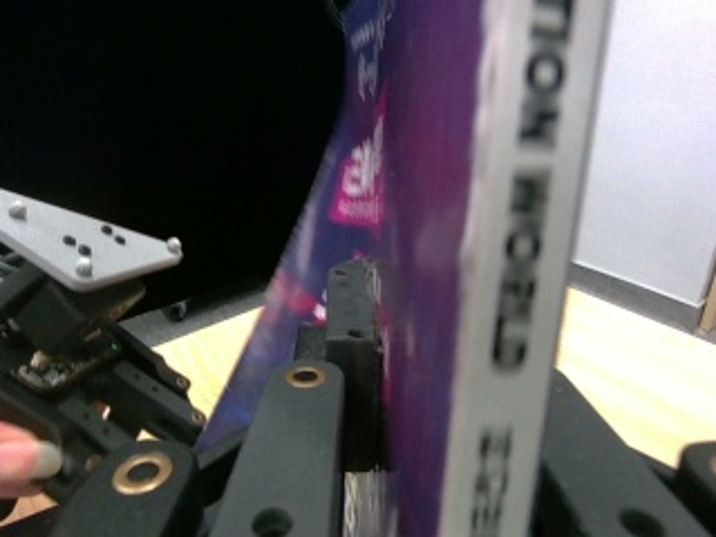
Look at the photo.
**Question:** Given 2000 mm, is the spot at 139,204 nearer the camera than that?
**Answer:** Yes

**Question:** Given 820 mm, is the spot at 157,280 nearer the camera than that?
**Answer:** No

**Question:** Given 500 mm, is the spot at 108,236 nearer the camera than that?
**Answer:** Yes

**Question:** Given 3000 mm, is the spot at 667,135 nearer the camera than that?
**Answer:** Yes

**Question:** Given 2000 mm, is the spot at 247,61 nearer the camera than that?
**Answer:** Yes

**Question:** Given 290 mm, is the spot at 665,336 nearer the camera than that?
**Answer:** No

